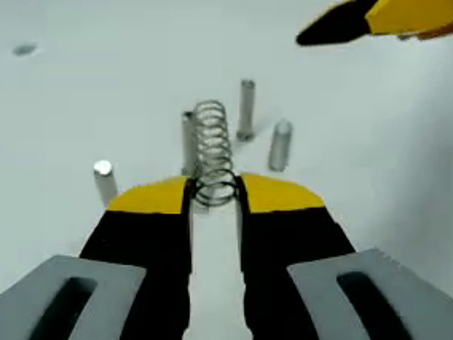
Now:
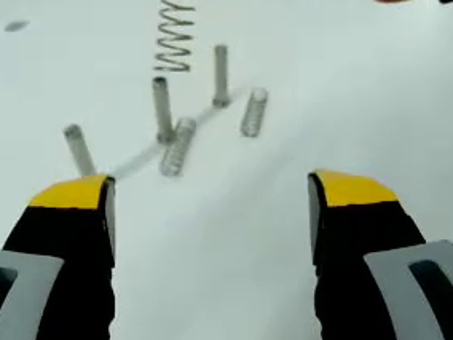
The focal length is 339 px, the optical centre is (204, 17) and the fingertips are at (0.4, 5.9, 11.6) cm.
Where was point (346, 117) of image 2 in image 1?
[369, 150]
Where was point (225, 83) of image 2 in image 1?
[250, 117]
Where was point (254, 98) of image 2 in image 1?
[278, 131]
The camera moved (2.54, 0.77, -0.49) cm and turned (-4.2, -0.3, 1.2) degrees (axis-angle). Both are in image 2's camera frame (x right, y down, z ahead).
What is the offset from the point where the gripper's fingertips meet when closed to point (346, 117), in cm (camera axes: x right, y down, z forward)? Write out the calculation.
Same point in image 1: (369, 150)
Lens distortion: too large to triangulate
Depth by eye ≈ 27.0 cm
Right of the camera ≈ 12.5 cm
Down from the camera ≈ 8.8 cm
Offset = (right, down, depth) - fingertips = (12.5, 8.8, 27.0) - (0.4, 5.9, 11.6) = (12.1, 2.9, 15.4) cm
If I closed now, would that point be between the fingertips? no
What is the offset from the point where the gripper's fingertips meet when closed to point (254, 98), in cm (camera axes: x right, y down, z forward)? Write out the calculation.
Same point in image 1: (278, 131)
Lens distortion: too large to triangulate
Depth by eye ≈ 29.1 cm
Right of the camera ≈ 4.4 cm
Down from the camera ≈ 7.1 cm
Offset = (right, down, depth) - fingertips = (4.4, 7.1, 29.1) - (0.4, 5.9, 11.6) = (4.0, 1.2, 17.5) cm
If I closed now, would that point be between the fingertips? no
